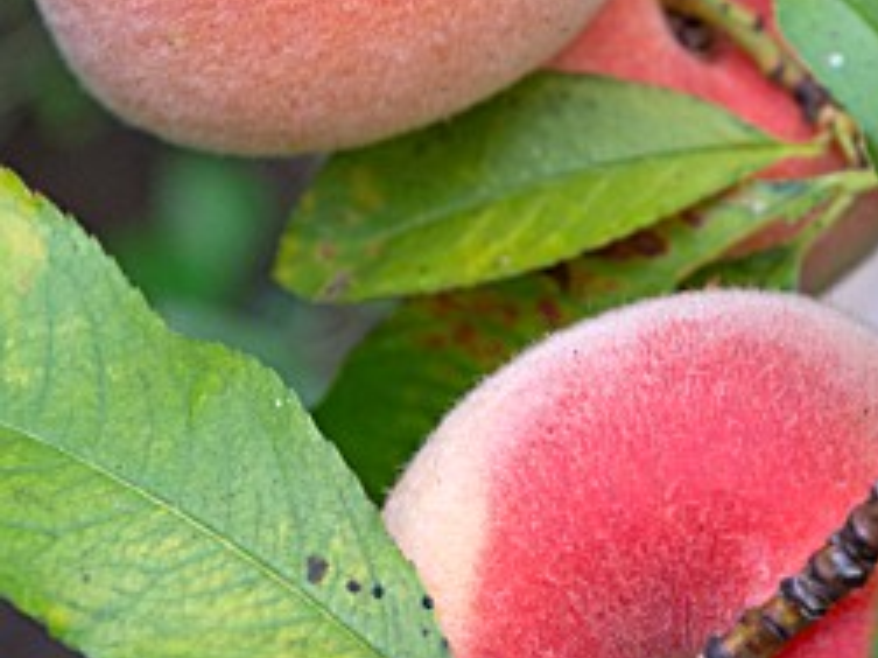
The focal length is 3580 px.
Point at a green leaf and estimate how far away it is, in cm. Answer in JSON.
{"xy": [519, 316], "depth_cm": 43.8}
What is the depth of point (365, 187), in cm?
42.9
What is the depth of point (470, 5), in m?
0.39
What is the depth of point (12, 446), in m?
0.34
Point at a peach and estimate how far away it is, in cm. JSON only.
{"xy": [641, 572], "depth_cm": 34.6}
